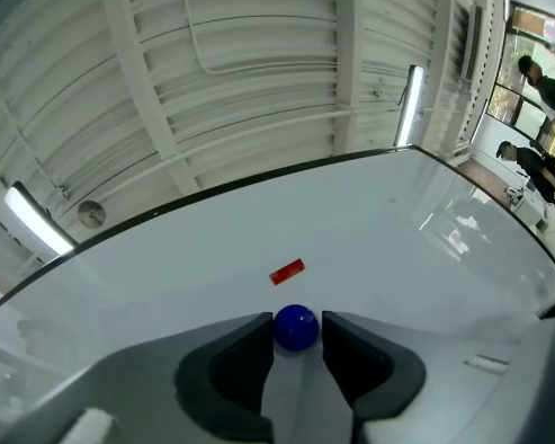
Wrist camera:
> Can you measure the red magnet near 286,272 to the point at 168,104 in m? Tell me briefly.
1.32 m or so.
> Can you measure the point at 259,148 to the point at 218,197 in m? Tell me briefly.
1.31 m or so.
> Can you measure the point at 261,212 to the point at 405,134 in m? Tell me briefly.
2.03 m or so.
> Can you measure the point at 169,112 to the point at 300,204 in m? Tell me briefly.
1.27 m or so.
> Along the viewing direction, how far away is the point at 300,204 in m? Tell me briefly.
Maybe 0.18 m.
